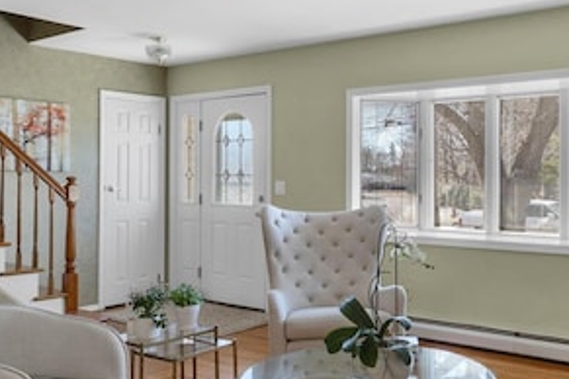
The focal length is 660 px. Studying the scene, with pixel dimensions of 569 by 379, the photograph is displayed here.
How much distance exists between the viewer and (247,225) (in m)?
6.07

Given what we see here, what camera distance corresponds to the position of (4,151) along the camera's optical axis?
5324mm

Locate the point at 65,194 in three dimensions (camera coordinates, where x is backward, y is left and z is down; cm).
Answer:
(-512, 156, 4)

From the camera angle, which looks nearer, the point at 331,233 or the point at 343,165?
the point at 331,233

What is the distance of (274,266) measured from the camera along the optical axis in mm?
4043

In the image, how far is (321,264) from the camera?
4108 millimetres

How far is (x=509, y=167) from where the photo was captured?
177 inches

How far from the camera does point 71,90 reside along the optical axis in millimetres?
6003

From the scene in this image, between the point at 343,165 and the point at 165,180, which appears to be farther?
the point at 165,180

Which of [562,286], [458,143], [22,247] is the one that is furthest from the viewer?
[22,247]

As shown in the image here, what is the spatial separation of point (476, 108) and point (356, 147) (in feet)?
3.32

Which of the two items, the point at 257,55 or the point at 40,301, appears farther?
the point at 257,55

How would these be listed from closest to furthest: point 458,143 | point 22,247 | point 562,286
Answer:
point 562,286 → point 458,143 → point 22,247

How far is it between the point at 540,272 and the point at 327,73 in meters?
2.33

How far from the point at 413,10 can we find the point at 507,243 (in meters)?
1.67

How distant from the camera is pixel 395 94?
494 centimetres

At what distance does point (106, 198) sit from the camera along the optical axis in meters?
6.22

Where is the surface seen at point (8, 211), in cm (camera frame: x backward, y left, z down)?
(-559, 212, 18)

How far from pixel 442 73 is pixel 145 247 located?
11.1ft

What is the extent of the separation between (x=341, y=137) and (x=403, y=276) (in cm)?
122

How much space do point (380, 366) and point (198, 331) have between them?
1.10m

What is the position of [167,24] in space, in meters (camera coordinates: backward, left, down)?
(-4.89, 0.80, -1.17)

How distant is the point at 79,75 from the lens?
606 centimetres
